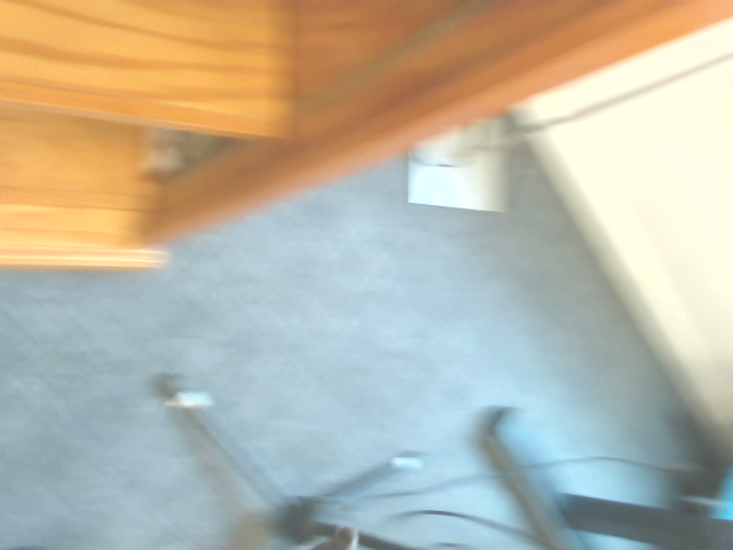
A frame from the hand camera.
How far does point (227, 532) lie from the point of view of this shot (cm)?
109.8

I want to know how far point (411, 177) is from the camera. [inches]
55.2

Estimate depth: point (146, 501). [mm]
1024

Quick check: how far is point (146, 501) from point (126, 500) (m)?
0.029

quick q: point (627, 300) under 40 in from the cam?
Nope

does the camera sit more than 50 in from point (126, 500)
Nope

